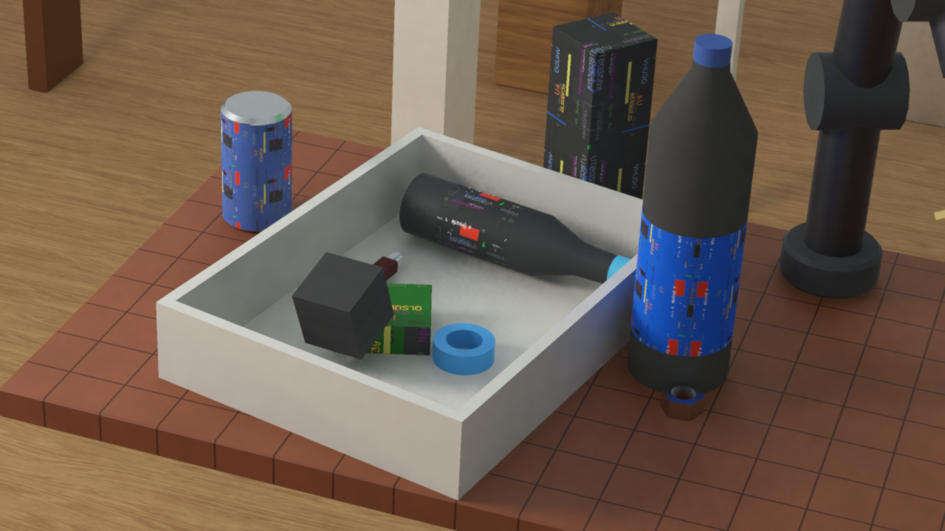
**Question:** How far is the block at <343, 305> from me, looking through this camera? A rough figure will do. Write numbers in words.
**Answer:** one hundred seventy-seven centimetres

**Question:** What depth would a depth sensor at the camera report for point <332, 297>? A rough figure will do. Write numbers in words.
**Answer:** one hundred seventy-eight centimetres

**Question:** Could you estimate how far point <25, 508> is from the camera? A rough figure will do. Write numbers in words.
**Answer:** two hundred eighty-nine centimetres

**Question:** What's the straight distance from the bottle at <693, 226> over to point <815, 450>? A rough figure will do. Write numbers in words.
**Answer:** twenty-one centimetres

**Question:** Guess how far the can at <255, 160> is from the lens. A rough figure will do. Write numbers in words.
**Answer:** one hundred ninety-eight centimetres

